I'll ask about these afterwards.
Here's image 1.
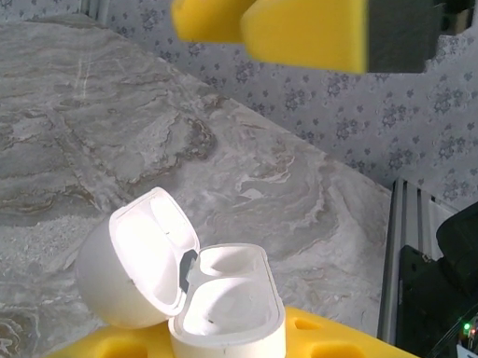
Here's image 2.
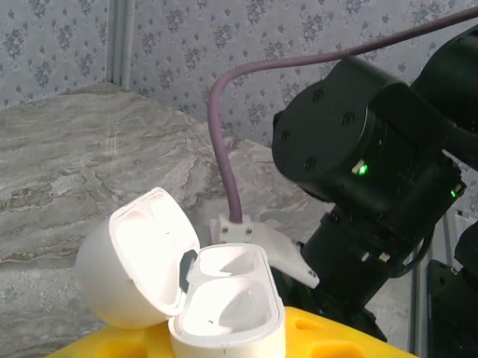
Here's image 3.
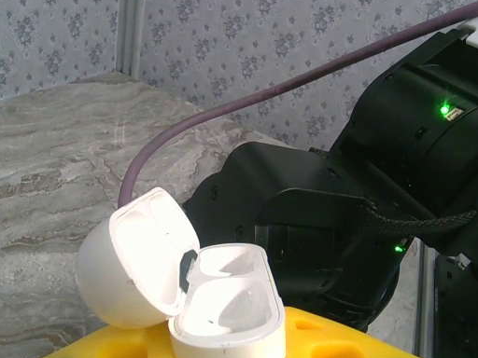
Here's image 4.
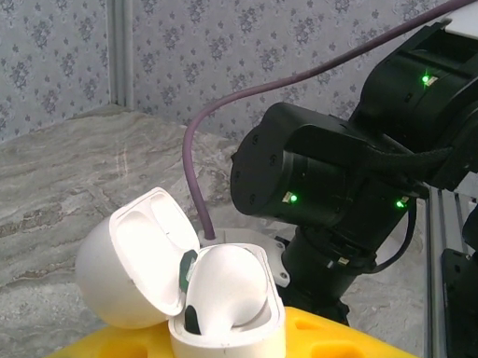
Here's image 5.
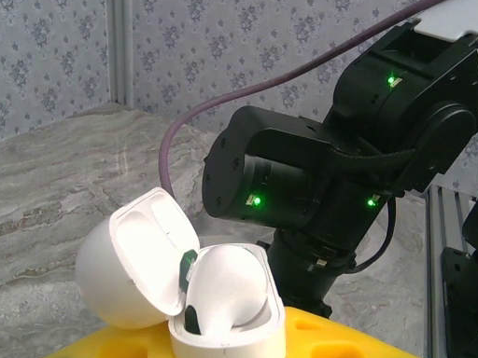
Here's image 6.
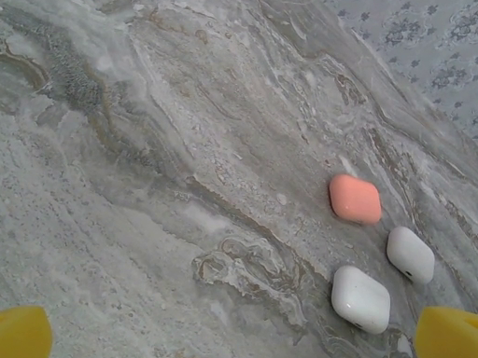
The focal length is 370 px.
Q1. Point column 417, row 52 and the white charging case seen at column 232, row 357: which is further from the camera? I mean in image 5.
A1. point column 417, row 52

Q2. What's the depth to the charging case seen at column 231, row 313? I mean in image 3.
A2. 0.069 meters

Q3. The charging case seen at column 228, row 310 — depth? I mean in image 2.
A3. 0.070 meters

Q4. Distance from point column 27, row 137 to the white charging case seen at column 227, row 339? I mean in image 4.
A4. 0.725 meters

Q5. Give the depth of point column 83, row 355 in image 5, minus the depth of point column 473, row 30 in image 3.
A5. -0.119 meters

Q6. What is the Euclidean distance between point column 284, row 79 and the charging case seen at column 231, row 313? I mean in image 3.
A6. 0.730 meters

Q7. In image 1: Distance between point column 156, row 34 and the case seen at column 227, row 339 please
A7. 0.812 meters

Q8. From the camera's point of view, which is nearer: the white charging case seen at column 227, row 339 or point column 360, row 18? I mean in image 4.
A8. the white charging case seen at column 227, row 339

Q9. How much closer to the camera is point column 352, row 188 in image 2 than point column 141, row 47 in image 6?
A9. 0.112 meters

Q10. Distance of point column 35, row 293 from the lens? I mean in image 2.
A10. 0.344 meters

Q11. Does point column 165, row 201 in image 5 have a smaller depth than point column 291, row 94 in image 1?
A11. yes

